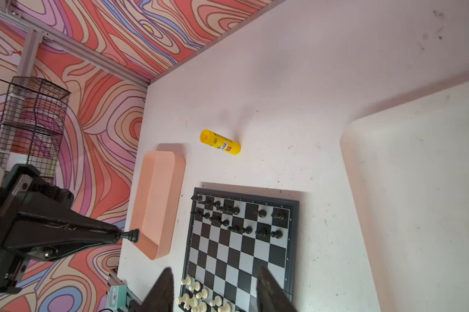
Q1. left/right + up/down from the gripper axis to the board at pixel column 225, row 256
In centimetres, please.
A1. right: 2.9, then down: 23.5

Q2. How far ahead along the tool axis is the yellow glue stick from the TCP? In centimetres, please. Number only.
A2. 29.1

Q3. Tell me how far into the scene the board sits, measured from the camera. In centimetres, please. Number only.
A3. 38.4

